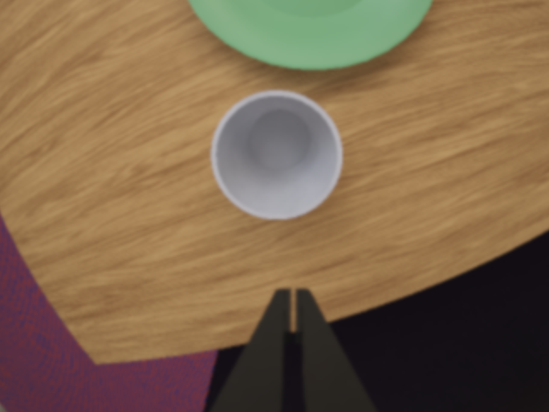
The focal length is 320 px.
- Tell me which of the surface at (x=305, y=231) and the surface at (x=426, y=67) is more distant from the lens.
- the surface at (x=305, y=231)
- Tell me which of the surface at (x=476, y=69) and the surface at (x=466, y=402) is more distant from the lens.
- the surface at (x=466, y=402)
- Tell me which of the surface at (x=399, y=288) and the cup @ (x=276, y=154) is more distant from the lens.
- the surface at (x=399, y=288)
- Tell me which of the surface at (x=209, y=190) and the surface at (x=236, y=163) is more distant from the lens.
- the surface at (x=209, y=190)
